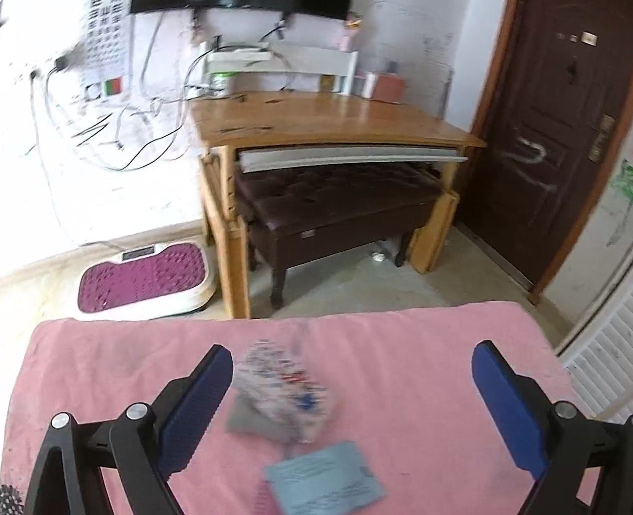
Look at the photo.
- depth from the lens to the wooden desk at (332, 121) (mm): 958
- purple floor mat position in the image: (143, 280)
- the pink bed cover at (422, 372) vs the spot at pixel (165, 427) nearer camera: spot at pixel (165, 427)
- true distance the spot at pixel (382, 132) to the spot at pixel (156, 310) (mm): 1060
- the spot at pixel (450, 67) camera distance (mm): 1582
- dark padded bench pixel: (342, 208)
